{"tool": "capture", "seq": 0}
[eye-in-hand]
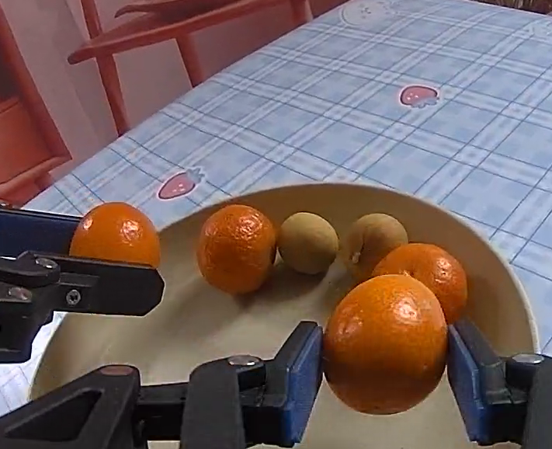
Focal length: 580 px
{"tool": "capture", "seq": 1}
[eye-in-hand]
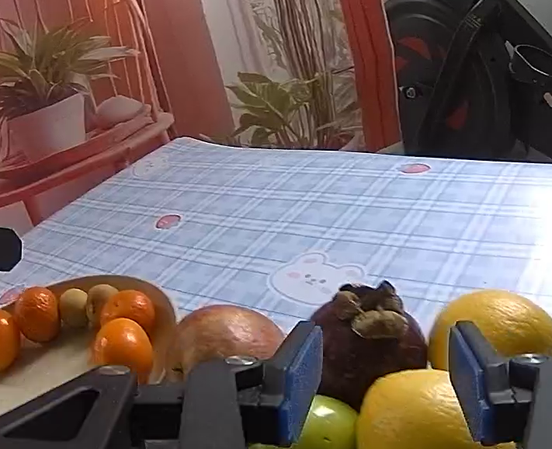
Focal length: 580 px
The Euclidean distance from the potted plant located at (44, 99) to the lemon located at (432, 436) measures 35.6 inches.
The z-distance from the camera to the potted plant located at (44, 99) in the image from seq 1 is 36.1 inches.
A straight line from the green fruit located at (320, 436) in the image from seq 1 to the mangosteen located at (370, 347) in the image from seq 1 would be 1.8 inches long.
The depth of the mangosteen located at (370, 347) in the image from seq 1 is 9.4 inches.
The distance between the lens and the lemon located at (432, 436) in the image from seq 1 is 7.3 inches.
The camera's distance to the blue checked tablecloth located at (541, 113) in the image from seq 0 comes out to 12.1 inches.
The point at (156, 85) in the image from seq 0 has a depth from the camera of 33.6 inches.
